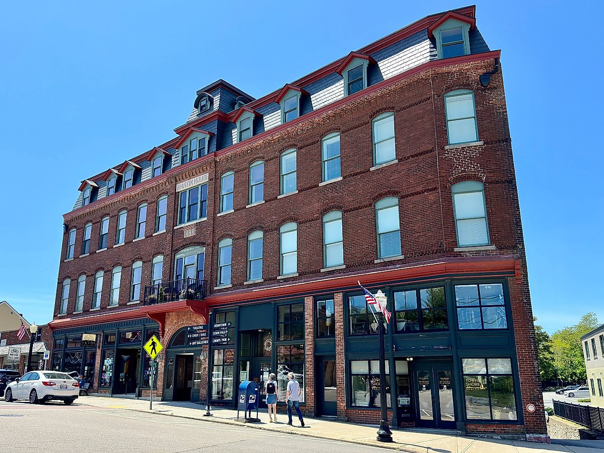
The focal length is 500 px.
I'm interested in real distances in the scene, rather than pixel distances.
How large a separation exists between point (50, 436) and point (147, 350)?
907 centimetres

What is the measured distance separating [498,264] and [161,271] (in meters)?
17.9

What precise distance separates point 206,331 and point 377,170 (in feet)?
30.4

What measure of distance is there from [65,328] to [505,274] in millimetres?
27405

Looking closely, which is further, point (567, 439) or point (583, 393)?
point (583, 393)

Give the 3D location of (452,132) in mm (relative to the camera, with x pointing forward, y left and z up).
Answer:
(17356, -5237, 3258)

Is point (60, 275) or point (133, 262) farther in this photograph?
point (60, 275)

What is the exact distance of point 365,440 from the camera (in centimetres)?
1301

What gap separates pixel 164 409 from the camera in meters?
19.6

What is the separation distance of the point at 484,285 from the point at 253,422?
8663 mm

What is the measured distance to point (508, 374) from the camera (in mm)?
14722

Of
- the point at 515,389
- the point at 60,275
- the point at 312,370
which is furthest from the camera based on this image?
the point at 60,275

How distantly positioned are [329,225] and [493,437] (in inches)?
368

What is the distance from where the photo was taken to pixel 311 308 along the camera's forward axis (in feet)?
62.8

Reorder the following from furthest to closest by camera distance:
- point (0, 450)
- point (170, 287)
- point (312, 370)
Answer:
point (170, 287) → point (312, 370) → point (0, 450)

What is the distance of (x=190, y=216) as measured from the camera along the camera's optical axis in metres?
26.2

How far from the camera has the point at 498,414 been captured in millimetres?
14516

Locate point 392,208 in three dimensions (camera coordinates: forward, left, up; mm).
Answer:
(18027, -3274, 664)

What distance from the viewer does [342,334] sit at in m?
18.0

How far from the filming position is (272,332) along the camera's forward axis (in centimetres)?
2019

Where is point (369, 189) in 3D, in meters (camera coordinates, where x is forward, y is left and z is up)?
(18.80, -2.53, 1.41)

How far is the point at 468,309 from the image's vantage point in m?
15.5

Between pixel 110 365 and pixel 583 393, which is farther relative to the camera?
pixel 583 393
